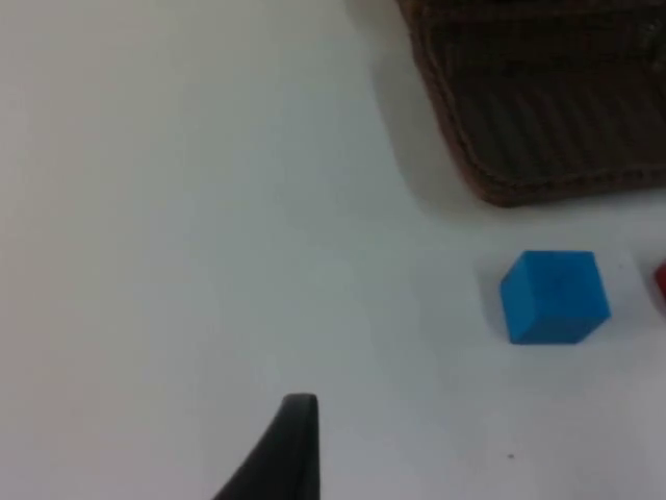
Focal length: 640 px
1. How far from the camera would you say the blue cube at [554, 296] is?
41.1 centimetres
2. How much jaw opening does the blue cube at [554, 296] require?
7.0 centimetres
